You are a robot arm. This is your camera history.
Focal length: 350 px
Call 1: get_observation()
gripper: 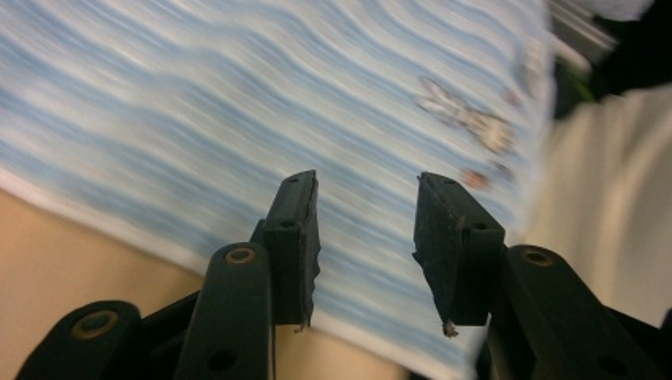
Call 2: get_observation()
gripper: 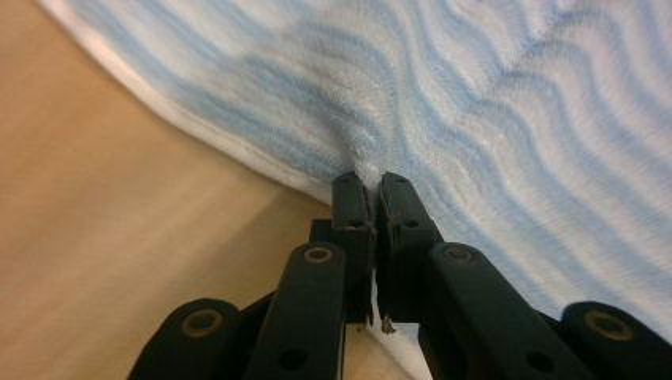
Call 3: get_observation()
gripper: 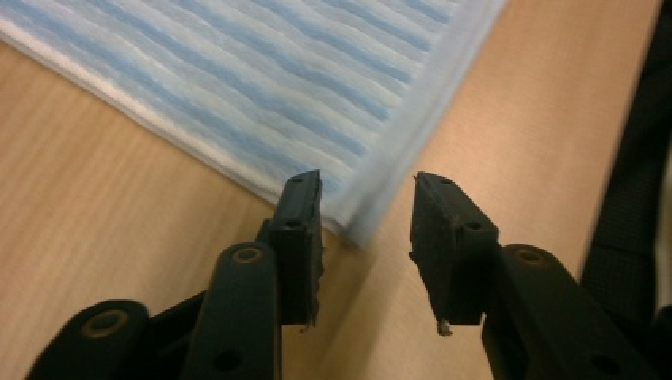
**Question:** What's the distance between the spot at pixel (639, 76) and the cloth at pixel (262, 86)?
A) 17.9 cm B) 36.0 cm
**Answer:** A

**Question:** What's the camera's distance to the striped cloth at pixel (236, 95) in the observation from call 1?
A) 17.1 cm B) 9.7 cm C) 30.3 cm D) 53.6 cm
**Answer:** A

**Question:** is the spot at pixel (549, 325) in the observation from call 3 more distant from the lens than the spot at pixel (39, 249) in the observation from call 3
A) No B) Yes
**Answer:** A

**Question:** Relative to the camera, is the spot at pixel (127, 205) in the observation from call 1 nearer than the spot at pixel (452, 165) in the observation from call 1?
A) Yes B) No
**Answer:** A

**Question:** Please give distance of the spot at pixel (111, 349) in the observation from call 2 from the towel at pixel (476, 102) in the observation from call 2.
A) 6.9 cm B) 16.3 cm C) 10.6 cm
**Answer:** B

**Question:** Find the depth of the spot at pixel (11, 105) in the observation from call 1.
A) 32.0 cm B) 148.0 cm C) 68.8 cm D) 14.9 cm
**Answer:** D

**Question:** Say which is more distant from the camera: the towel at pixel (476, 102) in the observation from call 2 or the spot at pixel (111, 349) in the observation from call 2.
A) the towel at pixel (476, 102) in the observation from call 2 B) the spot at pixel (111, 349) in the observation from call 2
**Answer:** A

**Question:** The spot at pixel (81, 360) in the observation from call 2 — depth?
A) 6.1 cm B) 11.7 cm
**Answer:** B

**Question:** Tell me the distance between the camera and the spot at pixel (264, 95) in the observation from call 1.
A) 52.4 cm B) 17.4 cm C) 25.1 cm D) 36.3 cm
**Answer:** B

